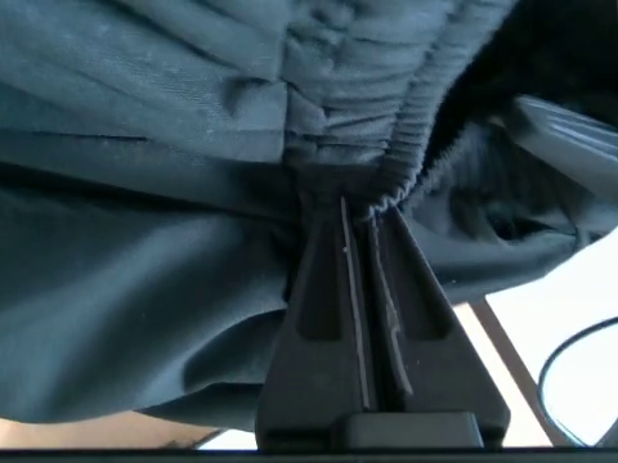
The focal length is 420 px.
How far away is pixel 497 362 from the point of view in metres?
1.606

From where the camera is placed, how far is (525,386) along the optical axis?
5.209 feet

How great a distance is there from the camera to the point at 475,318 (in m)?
1.664

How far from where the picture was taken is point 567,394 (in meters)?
1.457

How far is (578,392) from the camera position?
143.1cm
